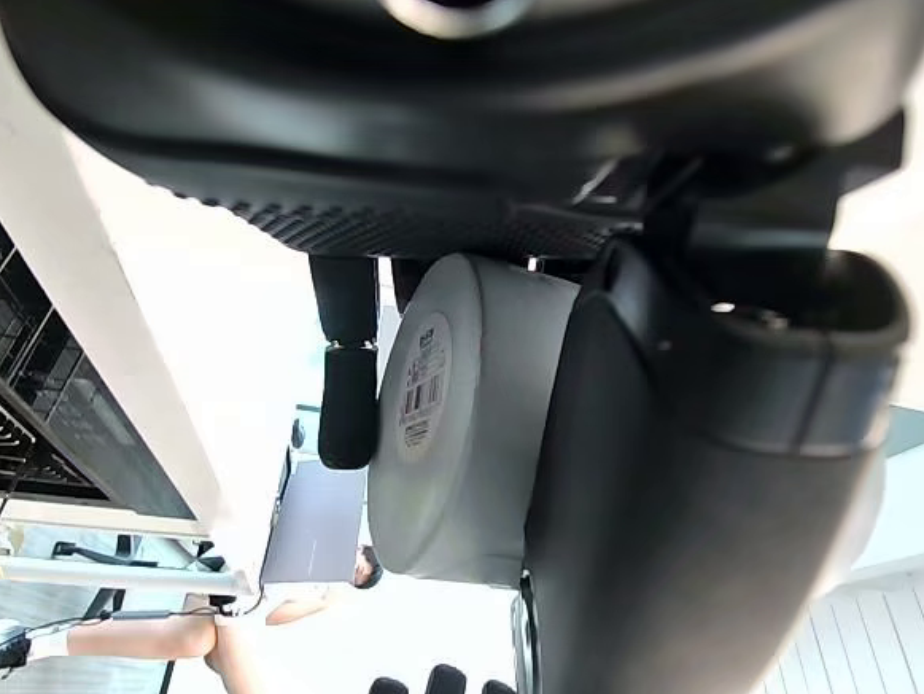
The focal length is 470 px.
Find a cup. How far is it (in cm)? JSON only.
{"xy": [460, 425], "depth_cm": 7.7}
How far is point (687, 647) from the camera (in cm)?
5.1
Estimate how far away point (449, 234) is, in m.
0.084
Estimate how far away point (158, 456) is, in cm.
36.6
